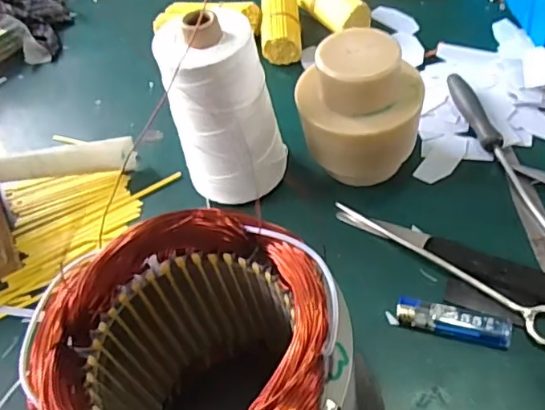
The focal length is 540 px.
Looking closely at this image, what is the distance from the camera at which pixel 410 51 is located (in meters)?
0.624

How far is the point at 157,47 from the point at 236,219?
199 mm

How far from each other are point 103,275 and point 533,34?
1.783 feet

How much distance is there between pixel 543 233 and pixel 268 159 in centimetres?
24.9

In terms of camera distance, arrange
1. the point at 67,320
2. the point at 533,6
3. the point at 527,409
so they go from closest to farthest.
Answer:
the point at 67,320
the point at 527,409
the point at 533,6

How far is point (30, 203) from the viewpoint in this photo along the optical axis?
0.563 metres

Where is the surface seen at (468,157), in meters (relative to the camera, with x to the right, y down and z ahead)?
(0.193, -0.047, 0.517)

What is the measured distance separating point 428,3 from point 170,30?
0.398 m

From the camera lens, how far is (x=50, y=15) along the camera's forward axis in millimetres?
767

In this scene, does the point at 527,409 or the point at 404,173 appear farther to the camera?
the point at 404,173

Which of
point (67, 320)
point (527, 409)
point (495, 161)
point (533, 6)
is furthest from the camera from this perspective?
point (533, 6)

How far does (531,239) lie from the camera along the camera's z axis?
44.6cm

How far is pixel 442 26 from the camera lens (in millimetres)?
649

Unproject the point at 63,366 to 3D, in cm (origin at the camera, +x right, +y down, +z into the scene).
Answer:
(-9.5, 7.4, 26.2)

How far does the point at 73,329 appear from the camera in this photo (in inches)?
11.10

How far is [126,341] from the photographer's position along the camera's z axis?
31.7 cm

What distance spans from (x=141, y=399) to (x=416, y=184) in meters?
0.304

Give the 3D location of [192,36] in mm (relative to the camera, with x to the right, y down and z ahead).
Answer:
(-60, -130, 425)

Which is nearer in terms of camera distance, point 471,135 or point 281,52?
point 471,135

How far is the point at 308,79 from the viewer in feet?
1.586

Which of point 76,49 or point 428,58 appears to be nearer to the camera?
point 428,58

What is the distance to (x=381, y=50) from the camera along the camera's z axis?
0.443 meters

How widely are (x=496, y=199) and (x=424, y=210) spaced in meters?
0.067
